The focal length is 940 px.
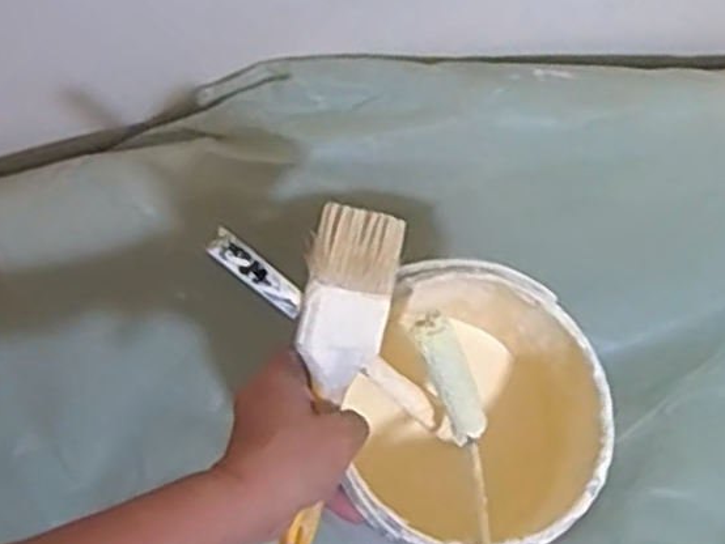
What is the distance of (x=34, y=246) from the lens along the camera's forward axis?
2.416 ft

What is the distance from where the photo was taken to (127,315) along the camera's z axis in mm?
817

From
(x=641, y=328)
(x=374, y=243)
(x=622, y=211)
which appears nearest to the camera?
(x=374, y=243)

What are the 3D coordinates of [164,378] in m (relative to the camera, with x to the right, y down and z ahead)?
(-0.181, 0.097, 0.864)

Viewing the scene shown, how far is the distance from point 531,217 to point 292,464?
399 mm

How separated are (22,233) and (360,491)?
0.358 metres

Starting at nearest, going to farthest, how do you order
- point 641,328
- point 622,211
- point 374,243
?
point 374,243 → point 622,211 → point 641,328

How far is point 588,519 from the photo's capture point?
0.840 meters

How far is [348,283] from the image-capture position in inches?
20.33

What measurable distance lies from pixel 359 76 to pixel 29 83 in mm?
312

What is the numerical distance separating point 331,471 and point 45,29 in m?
0.492

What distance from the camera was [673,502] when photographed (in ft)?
2.733

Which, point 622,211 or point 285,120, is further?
point 622,211

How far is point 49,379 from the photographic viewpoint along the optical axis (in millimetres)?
834

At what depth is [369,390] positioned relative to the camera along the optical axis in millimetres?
680

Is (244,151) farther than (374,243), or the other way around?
(244,151)

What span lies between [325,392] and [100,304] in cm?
34.6

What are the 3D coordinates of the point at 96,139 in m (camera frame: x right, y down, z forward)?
(-0.214, -0.107, 0.755)

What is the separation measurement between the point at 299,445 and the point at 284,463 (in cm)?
1.3

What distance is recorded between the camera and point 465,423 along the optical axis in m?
0.598

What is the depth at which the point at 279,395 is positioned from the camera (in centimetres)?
51.0

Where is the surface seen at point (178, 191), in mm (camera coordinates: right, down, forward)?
(-144, -63, 733)

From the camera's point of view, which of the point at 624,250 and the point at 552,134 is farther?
the point at 624,250
